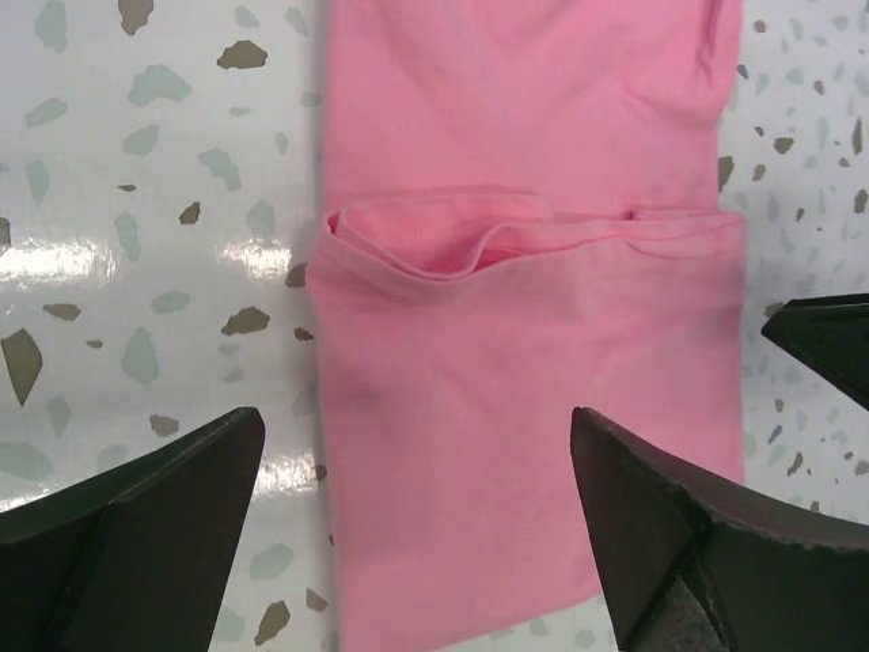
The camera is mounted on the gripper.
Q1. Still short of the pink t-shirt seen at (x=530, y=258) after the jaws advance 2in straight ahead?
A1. yes

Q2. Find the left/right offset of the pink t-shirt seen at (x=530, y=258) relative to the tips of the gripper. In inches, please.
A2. right by 1.9

